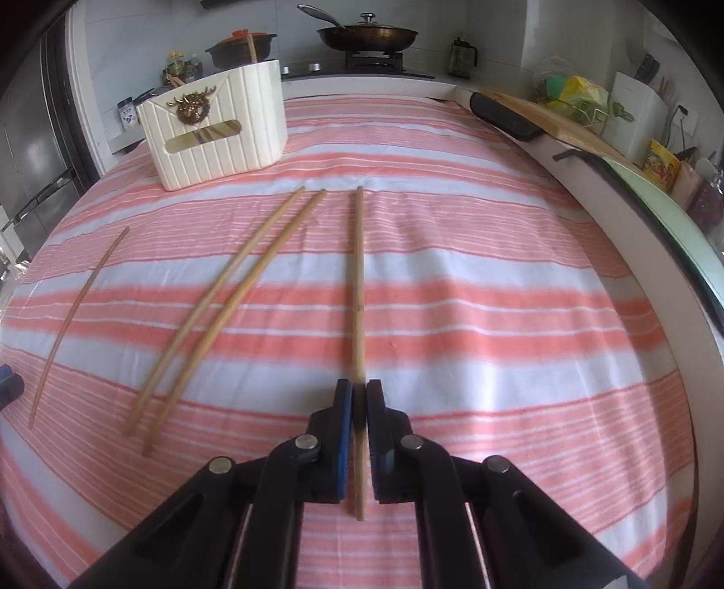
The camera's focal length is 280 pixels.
* **measured depth of pixel column 350, row 463:** 11 cm.
* **pixel column 329, row 529/pixel column 236, row 345 closer to camera:** Pixel column 329, row 529.
* **farther from viewpoint pixel column 284, row 292 vs pixel column 506, row 148:** Pixel column 506, row 148.
* **pixel column 273, row 238 depth from viewpoint:** 19 cm.
* **pixel column 268, row 435 distance from viewpoint:** 11 cm.
